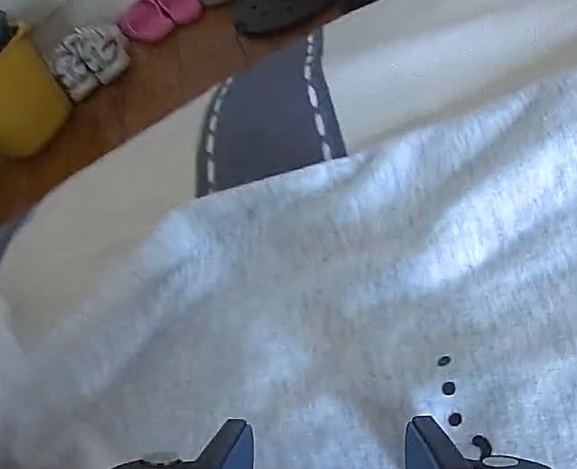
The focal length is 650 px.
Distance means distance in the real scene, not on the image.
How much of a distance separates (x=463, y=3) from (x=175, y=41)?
1.18 meters

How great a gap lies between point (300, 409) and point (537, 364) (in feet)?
0.21

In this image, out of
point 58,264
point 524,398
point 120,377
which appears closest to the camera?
point 524,398

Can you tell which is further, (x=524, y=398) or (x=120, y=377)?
(x=120, y=377)

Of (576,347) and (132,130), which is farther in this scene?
(132,130)

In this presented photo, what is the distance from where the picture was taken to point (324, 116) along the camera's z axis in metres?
0.26

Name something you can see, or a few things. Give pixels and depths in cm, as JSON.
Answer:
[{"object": "pale grey garment", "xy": [558, 246], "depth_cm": 17.6}, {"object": "yellow bin", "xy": [12, 94], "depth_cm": 121.6}, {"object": "bed", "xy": [425, 50], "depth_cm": 25.7}]

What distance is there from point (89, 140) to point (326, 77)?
3.516 ft

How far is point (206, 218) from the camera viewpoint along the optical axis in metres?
0.24

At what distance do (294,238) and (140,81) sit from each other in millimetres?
1182

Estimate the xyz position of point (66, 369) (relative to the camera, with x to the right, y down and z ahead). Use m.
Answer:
(-0.078, 0.046, 0.222)

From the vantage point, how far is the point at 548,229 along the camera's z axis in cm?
18.1

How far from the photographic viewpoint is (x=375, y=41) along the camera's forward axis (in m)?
0.28

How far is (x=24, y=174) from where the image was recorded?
129.6cm

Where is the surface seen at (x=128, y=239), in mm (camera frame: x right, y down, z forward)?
(-67, 2, 276)

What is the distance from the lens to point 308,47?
313 mm

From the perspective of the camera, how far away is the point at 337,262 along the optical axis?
20.5 cm

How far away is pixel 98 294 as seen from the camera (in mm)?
237
